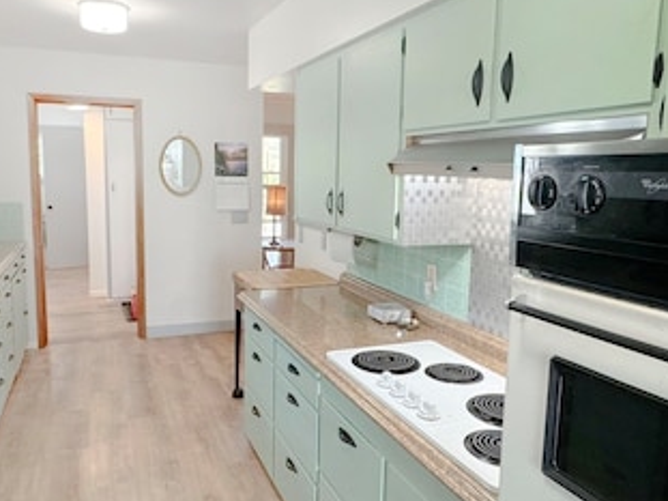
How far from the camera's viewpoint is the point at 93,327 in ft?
16.9

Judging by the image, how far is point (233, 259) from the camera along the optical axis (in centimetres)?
514

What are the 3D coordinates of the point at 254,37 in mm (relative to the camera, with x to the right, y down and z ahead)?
(-530, -1385, 3522)

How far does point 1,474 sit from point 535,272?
289 cm

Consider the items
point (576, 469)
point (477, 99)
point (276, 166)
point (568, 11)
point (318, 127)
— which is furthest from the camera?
point (276, 166)

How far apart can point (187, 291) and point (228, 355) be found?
0.84m

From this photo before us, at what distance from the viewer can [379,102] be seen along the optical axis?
7.00 feet

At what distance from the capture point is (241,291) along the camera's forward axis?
309 centimetres

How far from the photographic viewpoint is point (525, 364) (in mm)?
987

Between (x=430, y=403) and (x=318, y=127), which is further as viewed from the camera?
(x=318, y=127)

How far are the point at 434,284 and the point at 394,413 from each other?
3.25ft

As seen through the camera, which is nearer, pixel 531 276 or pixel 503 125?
pixel 531 276

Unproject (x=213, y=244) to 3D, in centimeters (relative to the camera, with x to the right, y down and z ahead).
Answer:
(-114, -7, 505)

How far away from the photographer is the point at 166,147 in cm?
476

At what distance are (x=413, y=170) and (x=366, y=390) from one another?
726 millimetres

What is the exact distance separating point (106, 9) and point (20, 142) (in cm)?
191

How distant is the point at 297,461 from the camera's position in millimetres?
2287

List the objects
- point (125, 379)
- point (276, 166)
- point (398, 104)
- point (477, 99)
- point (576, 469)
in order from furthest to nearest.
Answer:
point (276, 166)
point (125, 379)
point (398, 104)
point (477, 99)
point (576, 469)

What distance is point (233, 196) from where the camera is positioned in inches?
198

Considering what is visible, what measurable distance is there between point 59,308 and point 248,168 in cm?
268

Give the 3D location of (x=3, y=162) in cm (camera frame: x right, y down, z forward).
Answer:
(-268, -71, 426)

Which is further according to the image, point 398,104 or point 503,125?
point 398,104

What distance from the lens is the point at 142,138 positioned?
15.4 feet
